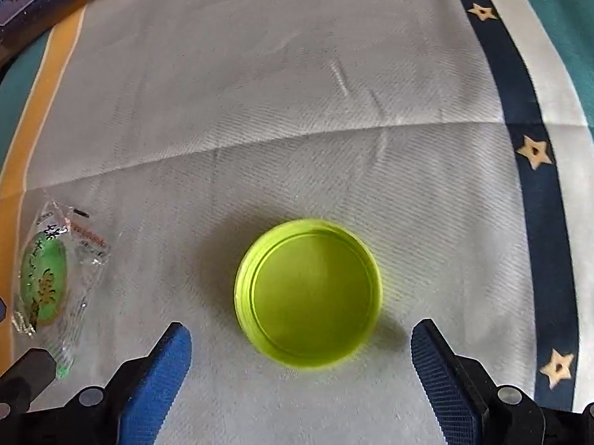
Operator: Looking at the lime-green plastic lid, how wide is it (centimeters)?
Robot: 5.7 cm
